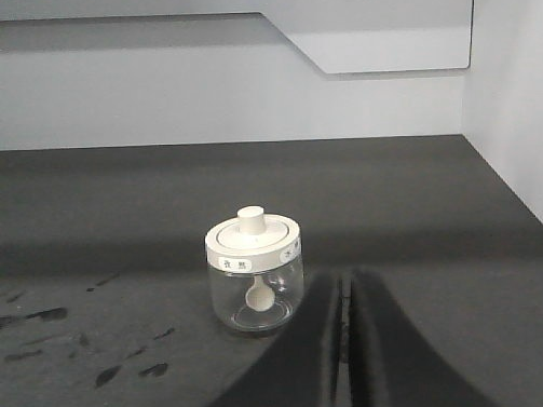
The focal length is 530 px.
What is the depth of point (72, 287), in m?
0.537
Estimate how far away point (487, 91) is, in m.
0.859
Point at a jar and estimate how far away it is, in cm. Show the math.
Pixel: (253, 247)
Edges: (250, 206), (260, 334)
Apparent size = sqrt((260 - 250)^2 + (334 - 206)^2) = 128 px
Physical size ≈ 11.2 cm
Depth = focal length * physical size / apparent size = 530 * 11.2 / 128 = 46.4 cm
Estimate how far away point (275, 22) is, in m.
0.922
